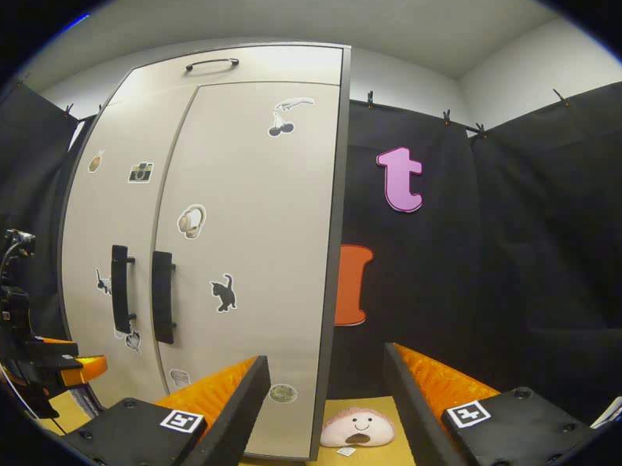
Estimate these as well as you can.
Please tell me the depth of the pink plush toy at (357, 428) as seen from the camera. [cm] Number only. 51.6
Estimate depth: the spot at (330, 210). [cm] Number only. 38.8
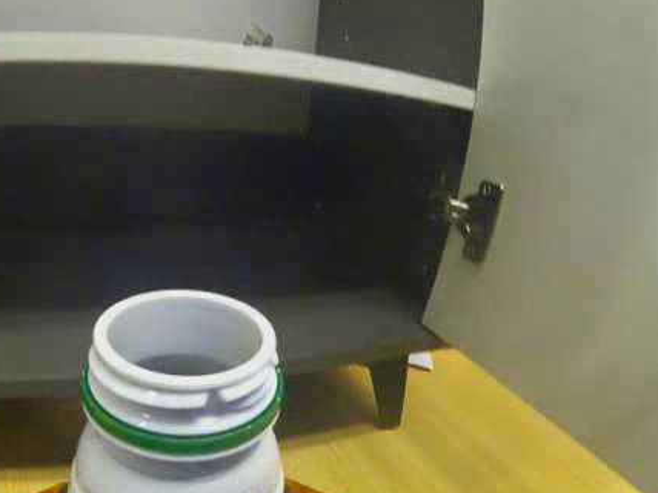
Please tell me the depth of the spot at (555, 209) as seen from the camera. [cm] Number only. 27.7
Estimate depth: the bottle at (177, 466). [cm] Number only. 7.9
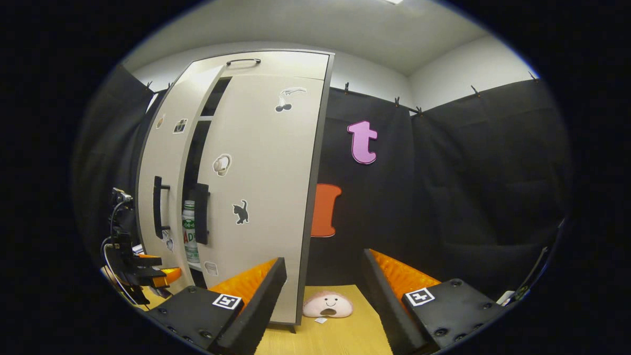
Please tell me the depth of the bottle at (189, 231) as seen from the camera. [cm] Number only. 35.5
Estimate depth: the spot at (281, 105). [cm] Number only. 40.8
